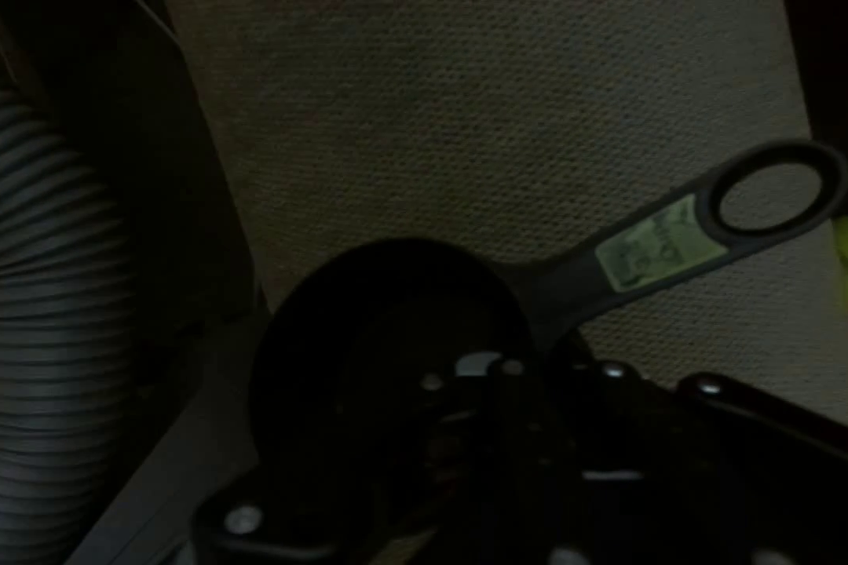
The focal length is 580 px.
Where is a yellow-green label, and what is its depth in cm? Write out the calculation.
Pixel: (664, 244)
Edges: (607, 277), (701, 226)
Size in pixels = sqrt((701 - 607)^2 + (277 - 226)^2) = 107 px
Actual size: about 2.5 cm
Distance = focal length * actual size / size in pixels = 580 * 2.5 / 107 = 13.6 cm
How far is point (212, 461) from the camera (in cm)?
47.1
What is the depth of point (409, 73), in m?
0.204
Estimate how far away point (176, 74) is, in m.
0.907
